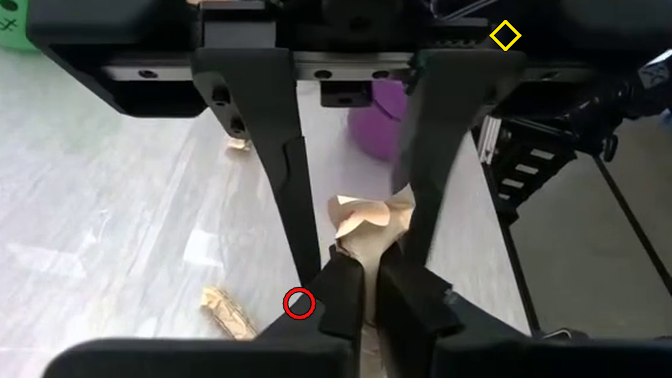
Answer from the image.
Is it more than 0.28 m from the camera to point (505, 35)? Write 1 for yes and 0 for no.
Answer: 0
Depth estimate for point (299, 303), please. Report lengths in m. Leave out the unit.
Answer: 0.069
